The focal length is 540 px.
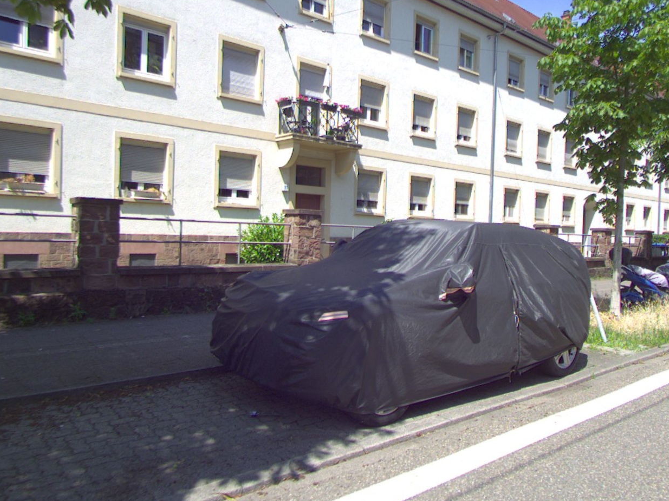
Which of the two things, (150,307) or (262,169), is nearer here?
(150,307)

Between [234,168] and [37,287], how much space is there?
360 inches

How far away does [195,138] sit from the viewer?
48.3 ft

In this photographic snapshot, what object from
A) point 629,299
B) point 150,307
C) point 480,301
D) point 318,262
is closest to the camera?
point 480,301

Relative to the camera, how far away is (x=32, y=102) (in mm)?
12136

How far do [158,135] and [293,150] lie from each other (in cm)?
387

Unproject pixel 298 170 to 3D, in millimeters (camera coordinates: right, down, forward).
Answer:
(-1279, -2710, 18885)

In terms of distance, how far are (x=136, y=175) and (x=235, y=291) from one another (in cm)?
1026

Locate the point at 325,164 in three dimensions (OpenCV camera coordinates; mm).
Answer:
(-278, -2731, 17592)

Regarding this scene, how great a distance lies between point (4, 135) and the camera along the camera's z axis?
12.0m

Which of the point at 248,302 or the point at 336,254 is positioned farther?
the point at 336,254

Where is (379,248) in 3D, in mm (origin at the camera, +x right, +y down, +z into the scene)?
(454, -18, 5405)

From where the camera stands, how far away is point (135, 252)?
45.1ft

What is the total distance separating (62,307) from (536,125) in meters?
23.8

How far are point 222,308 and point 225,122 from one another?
1140cm

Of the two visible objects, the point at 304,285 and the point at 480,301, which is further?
the point at 480,301

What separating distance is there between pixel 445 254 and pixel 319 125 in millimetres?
13421

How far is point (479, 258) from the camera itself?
5.01m

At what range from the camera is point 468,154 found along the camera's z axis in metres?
22.4

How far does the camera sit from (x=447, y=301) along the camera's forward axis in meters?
4.69

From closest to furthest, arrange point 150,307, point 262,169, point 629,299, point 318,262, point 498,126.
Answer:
point 318,262 → point 150,307 → point 629,299 → point 262,169 → point 498,126

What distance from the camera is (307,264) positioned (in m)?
5.42

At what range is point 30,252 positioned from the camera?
40.2ft
